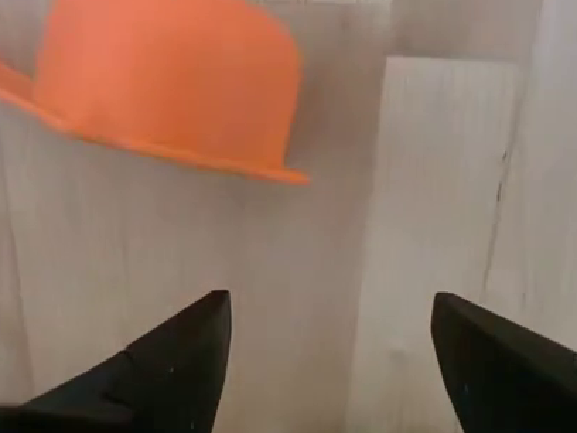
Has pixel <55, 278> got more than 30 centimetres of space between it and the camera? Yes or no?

no

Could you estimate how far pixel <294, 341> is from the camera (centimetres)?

17.0 centimetres

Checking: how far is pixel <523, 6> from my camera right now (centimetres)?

13.6 centimetres

